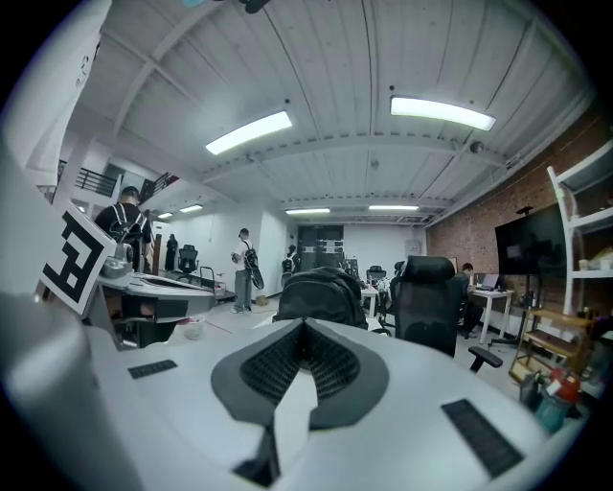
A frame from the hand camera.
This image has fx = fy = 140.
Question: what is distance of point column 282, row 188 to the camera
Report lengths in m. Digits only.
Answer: 3.41

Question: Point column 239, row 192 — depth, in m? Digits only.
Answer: 3.50

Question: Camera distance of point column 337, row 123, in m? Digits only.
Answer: 1.50

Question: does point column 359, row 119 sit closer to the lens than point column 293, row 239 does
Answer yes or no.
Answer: Yes

